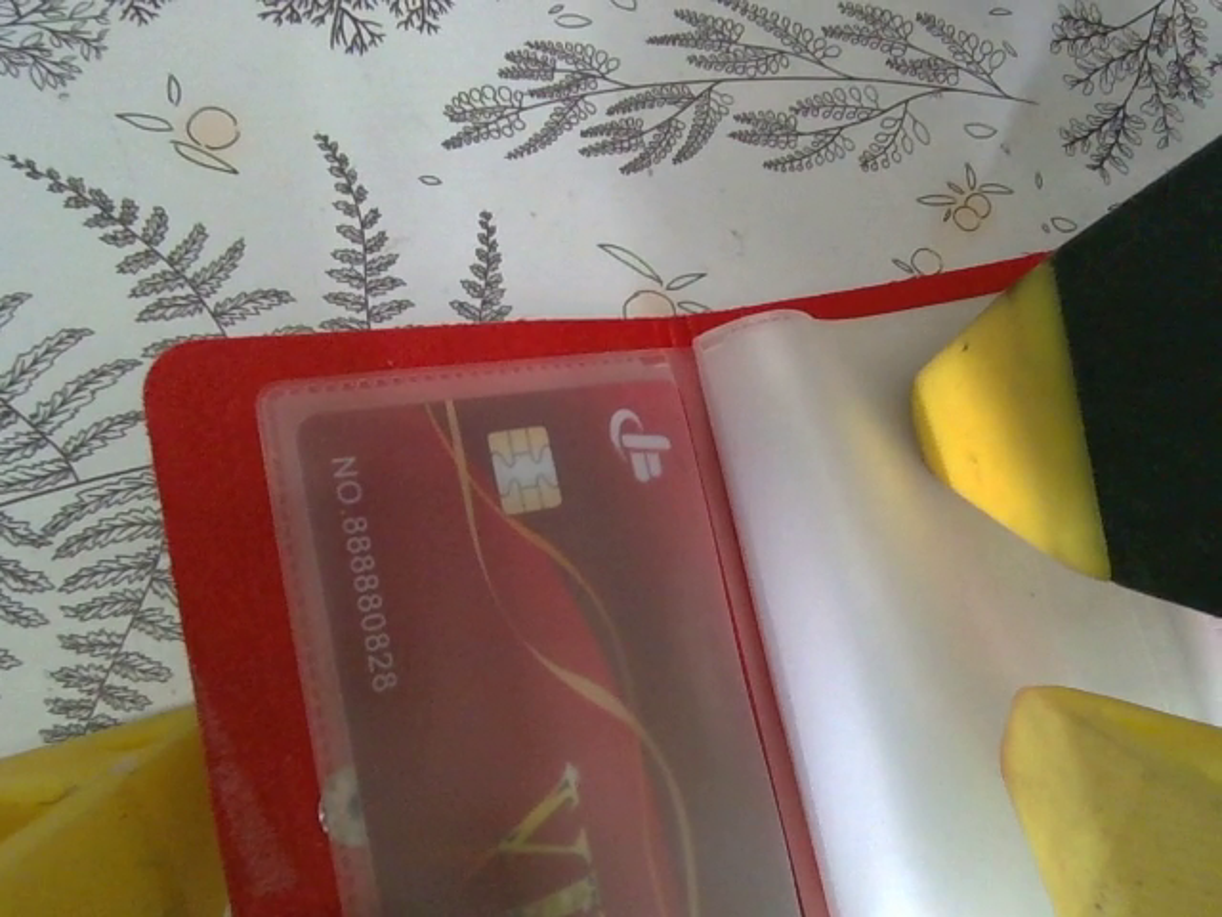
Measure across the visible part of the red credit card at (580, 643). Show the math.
True span ≈ 6.0 cm
Endpoints: (305, 686), (731, 621)
Span in pixels = √((731 − 305)² + (686 − 621)²) = 431 px
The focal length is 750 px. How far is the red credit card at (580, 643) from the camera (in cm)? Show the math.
Distance = focal length × true span ÷ span in pixels = 750 × 6.0 ÷ 431 = 10.4 cm
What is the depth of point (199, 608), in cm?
9.0
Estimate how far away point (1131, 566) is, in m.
0.076
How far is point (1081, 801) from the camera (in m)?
0.079
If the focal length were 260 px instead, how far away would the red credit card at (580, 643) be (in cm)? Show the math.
Distance = focal length × true span ÷ span in pixels = 260 × 6.0 ÷ 431 = 3.6 cm
